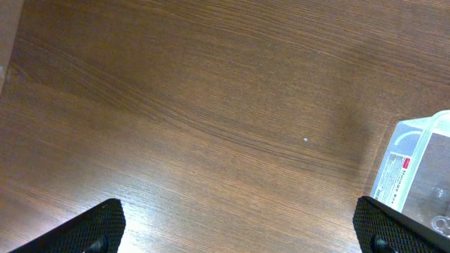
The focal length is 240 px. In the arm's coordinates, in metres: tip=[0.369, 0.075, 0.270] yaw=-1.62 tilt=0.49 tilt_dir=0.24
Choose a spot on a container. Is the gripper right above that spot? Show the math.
Container: pixel (426, 185)
Where the gripper would land: (267, 149)
Offset right in the picture: about 0.222 m
Offset up in the picture: about -0.045 m
Picture right, in the arm's axes = (cos(yaw), sin(yaw)) = (cos(-1.62), sin(-1.62)) = (-0.049, -0.999)
Picture up, in the arm's axes = (-sin(yaw), cos(yaw)) = (0.999, -0.049)
Move = offset right * picture right + offset up * picture up = 0.222 * (-0.049, -0.999) + (-0.045) * (0.999, -0.049) = (-0.056, -0.220) m
New position = tip + move = (0.369, 0.075) + (-0.056, -0.220) = (0.313, -0.145) m
Distance to move = sqrt((-0.056)^2 + (-0.220)^2) = 0.227 m
Lined up (within 0.02 m)? 0.227 >= 0.02, so no
